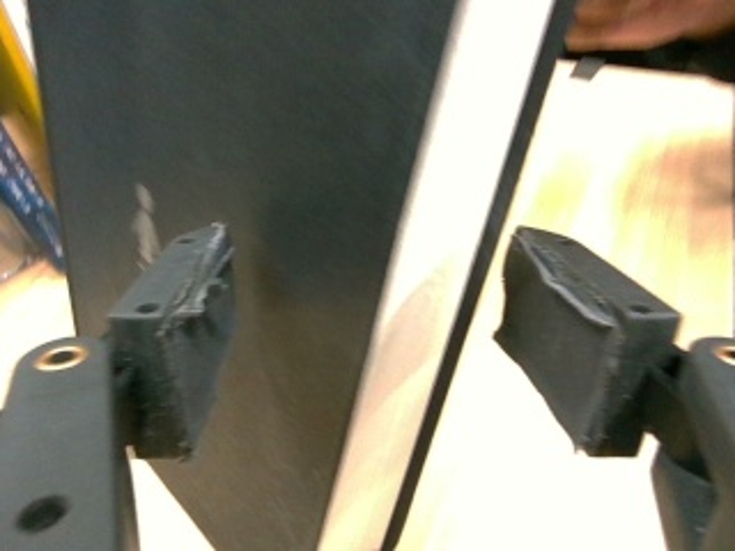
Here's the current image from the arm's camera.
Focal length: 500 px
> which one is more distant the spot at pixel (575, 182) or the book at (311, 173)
The spot at pixel (575, 182).
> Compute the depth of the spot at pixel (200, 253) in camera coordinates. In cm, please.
Around 9 centimeters.
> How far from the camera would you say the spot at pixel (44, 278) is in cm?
Around 28 centimeters.
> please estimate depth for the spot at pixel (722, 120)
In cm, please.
Around 40 centimeters.
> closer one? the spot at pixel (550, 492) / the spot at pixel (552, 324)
The spot at pixel (552, 324).
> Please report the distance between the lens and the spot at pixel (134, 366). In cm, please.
Around 7 centimeters.
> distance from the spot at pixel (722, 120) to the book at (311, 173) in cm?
Around 42 centimeters.
